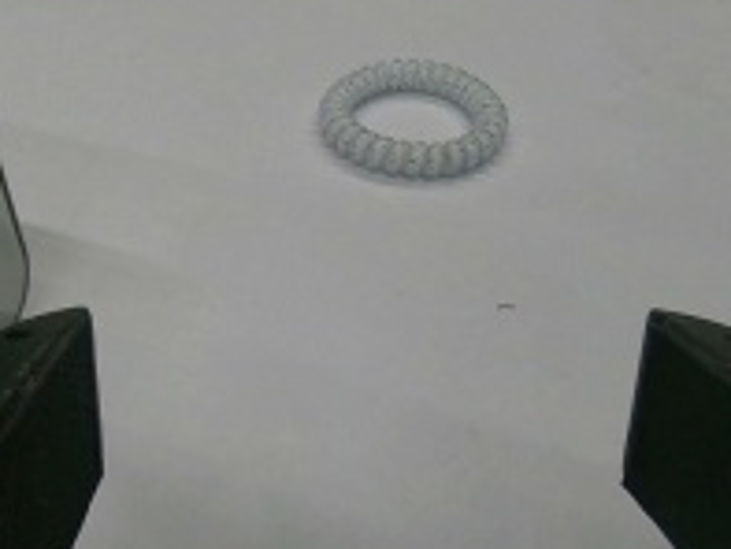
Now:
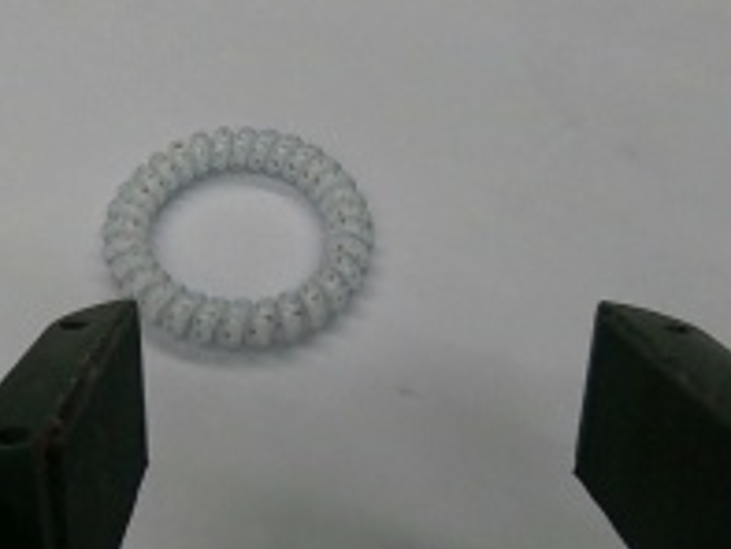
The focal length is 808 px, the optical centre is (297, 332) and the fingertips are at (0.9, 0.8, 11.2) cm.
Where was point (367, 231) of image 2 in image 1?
[504, 123]
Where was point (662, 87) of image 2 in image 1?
[709, 54]
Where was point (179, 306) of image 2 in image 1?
[377, 145]
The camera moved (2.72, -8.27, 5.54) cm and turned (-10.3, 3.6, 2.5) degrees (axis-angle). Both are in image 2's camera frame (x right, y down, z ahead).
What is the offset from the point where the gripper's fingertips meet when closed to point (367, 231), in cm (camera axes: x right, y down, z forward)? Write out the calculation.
Match in image 1: (504, 123)
Lens distortion: small
Corrected for the turn = (504, 123) rotated by (10.3, -3.6, -2.5) degrees = (449, -46)
Parallax in y = -46 - 231 = -277 px
Pixels from centre = -46 - 332 = -378 px
Depth = (focal length * move down - pixels from centre * move ahead) / parallax = (808 * (-8.27) - (-378) * 5.54) / (-277) = (-6682.16 - (-2094.12)) / (-277) = -4588.04 / (-277) = 16.6 cm
Right of the camera = (x - centre x) * depth / focal length = (367 - 297) * 16.6 / 808 = 1.4 cm
Down from the camera = (y - centre y) * depth / focal length = (231 - 332) * 16.6 / 808 = -2.1 cm
From the fingertips = (right, down, depth) - fingertips = (1.4, -2.1, 16.6) - (0.9, 0.8, 11.2) = (0.5, -2.9, 5.4) cm
Would the fingertips close on that exact spot? no
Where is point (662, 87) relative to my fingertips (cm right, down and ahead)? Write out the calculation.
Match in image 1: (709, 54)
Lens distortion: small
Corrected for the turn = (709, 54) rotated by (10.3, -3.6, -2.5) degrees = (662, -128)
Parallax in y = -128 - 87 = -215 px
Pixels from centre = -128 - 332 = -460 px
Depth = (focal length * move down - pixels from centre * move ahead) / parallax = (808 * (-8.27) - (-460) * 5.54) / (-215) = (-6682.16 - (-2548.4)) / (-215) = -4133.76 / (-215) = 19.2 cm
Right of the camera = (x - centre x) * depth / focal length = (662 - 297) * 19.2 / 808 = 8.7 cm
Down from the camera = (y - centre y) * depth / focal length = (87 - 332) * 19.2 / 808 = -5.8 cm
From the fingertips = (right, down, depth) - fingertips = (8.7, -5.8, 19.2) - (0.9, 0.8, 11.2) = (7.8, -6.6, 8.0) cm
Would the fingertips close on that exact spot? no
